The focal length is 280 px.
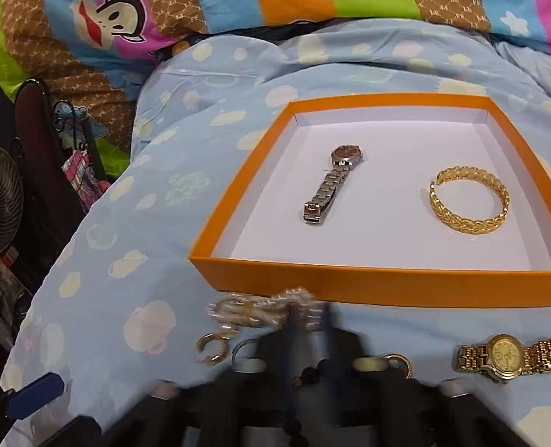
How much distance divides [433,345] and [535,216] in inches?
4.57

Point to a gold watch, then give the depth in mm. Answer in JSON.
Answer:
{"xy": [516, 357], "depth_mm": 77}

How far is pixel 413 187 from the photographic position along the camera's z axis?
17.5cm

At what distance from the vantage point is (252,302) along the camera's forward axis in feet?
0.46

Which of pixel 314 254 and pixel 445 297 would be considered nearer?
pixel 445 297

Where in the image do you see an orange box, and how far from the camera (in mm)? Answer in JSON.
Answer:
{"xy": [386, 287], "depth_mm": 110}

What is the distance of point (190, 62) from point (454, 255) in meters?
0.60

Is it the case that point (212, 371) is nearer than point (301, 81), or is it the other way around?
point (212, 371)

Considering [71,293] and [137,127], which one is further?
[137,127]

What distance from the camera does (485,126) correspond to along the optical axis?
0.663 ft

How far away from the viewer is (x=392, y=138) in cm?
22.4

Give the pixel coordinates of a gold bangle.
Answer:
[470, 199]

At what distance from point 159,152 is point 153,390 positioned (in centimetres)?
37.2

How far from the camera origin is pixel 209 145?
0.32m

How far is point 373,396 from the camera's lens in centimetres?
6.3

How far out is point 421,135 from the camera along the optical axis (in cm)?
21.6

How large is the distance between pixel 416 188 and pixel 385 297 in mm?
94

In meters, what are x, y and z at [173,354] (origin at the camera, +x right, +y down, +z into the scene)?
(-0.061, 0.074, 0.141)

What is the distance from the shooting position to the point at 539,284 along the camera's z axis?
7.8 cm

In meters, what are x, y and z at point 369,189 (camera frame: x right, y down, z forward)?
(0.065, -0.024, 0.186)

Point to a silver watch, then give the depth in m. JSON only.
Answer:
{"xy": [333, 184], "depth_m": 0.190}

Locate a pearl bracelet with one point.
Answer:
[261,307]
